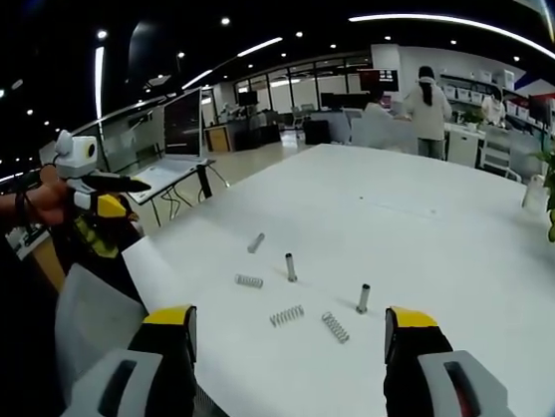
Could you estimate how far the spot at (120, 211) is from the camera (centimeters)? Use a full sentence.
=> The camera sees the spot at (120, 211) at a depth of 21.8 cm.
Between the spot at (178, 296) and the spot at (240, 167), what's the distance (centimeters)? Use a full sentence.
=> A straight line from the spot at (178, 296) to the spot at (240, 167) would be 363.9 cm long.
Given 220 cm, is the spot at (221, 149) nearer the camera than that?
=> no
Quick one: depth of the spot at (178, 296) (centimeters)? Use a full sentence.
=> The camera is separated from the spot at (178, 296) by 35.2 cm.
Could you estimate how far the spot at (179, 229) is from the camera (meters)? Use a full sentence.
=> From where the picture was taken, the spot at (179, 229) is about 0.581 m away.
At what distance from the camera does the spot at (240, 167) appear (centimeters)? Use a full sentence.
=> Relative to the camera, the spot at (240, 167) sits at a depth of 383.3 cm.
